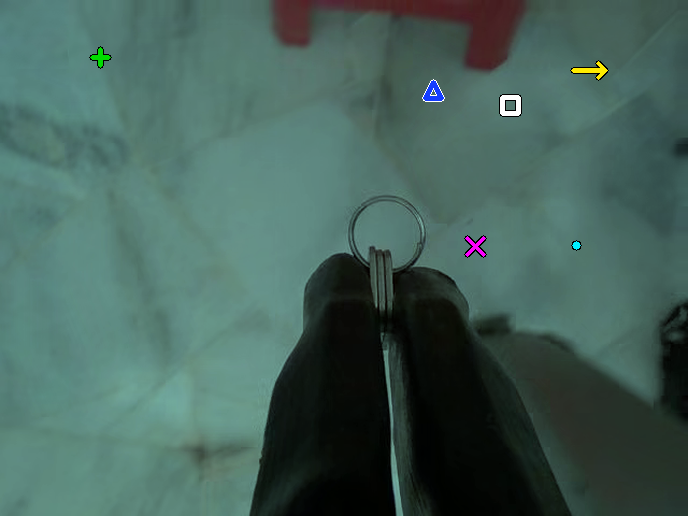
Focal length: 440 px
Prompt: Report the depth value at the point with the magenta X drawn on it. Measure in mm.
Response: 651 mm

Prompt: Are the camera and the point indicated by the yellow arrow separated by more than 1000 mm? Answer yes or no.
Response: No

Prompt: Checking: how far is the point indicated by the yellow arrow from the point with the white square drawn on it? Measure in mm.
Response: 148 mm

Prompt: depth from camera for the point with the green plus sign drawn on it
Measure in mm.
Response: 689 mm

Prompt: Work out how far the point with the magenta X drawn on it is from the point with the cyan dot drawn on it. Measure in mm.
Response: 147 mm

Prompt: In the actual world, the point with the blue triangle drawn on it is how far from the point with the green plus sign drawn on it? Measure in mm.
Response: 525 mm

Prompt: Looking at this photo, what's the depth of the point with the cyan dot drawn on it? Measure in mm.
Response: 643 mm

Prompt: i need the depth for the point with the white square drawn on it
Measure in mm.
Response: 645 mm

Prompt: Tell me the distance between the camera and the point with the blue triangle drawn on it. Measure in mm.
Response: 652 mm

